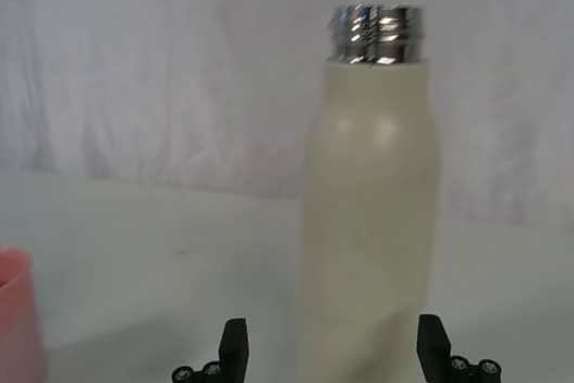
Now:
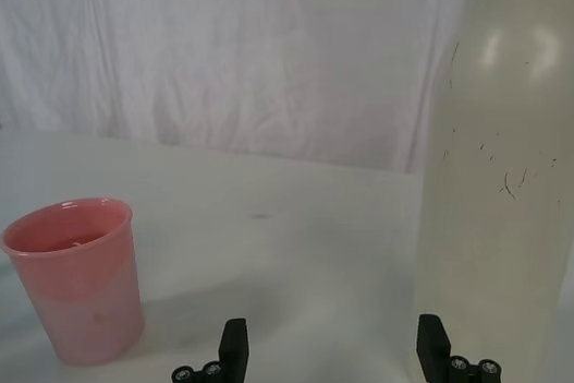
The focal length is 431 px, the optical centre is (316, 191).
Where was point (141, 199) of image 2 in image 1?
[60, 237]
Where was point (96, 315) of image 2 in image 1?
out of view
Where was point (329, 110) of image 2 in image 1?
[257, 145]
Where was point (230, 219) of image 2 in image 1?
[150, 258]
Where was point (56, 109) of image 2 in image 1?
out of view
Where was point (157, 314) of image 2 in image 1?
[64, 361]
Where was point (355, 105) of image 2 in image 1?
[282, 140]
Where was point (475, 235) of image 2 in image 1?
[340, 284]
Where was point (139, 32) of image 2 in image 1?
[67, 64]
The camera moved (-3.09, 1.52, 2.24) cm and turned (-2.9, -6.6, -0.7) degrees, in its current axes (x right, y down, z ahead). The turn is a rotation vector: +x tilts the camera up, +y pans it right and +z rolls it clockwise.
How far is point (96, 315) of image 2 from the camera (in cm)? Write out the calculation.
Same point in image 1: out of view, so can't triangulate
Depth ≈ 24.2 cm
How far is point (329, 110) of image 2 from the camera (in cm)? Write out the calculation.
Same point in image 1: (257, 145)
Lens distortion: small
With the camera's turn undone = (257, 145) rotated by (2.9, 6.6, 0.7) degrees = (307, 123)
Parallax in x = 307 - 329 = -22 px
Pixels from centre = 307 - 316 = -9 px
Depth = (focal length * move right - pixels from centre * move ahead) / parallax = (431 * (-3.09) - (-9) * 2.24) / (-22) = (-1331.79 - (-20.16)) / (-22) = -1311.63 / (-22) = 59.6 cm
